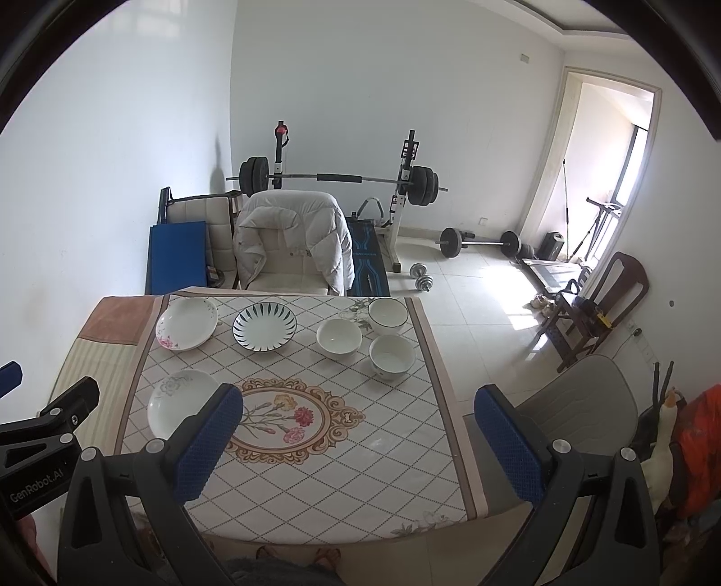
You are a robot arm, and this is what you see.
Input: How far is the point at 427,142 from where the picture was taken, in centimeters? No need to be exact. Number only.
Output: 201
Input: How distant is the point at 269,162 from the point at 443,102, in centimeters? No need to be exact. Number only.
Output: 154
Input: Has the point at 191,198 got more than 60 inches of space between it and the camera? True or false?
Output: false
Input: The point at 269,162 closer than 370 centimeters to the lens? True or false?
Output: true
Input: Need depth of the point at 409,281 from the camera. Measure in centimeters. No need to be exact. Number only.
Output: 213
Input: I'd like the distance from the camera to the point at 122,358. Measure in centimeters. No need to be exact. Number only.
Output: 58
